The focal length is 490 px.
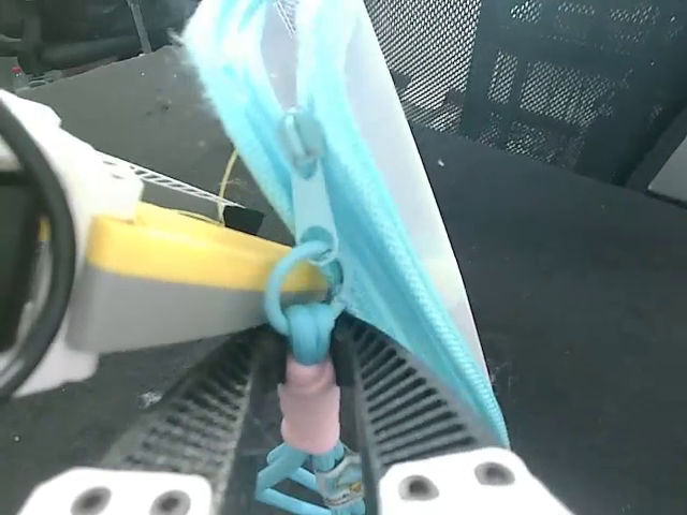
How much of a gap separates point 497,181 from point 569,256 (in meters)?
0.095

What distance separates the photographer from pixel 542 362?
26.7cm

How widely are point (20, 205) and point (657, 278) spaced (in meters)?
0.348

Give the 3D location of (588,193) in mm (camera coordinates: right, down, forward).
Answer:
(196, -46, 383)

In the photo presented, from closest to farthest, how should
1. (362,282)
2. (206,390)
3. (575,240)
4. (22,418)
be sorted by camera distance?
(206,390), (362,282), (22,418), (575,240)

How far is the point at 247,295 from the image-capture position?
100mm

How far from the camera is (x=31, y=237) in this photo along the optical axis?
7.3 cm

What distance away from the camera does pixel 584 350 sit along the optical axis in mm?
272

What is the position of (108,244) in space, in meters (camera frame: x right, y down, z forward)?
(-0.034, -0.001, 0.073)

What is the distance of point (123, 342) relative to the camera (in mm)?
80

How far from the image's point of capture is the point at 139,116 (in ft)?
1.671

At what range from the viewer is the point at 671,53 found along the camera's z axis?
374 millimetres

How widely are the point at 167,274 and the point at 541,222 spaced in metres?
0.329

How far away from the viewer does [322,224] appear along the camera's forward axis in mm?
118

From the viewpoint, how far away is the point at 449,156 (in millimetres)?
431

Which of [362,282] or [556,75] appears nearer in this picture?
[362,282]

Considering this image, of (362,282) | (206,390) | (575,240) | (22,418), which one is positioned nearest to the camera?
(206,390)

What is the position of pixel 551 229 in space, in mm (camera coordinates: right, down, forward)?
(153, -17, 351)

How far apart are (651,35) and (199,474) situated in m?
0.446

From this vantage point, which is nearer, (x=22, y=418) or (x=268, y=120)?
(x=268, y=120)

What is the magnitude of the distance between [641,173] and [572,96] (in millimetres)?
97

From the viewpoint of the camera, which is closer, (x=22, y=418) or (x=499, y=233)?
(x=22, y=418)

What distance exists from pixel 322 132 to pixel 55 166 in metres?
0.057
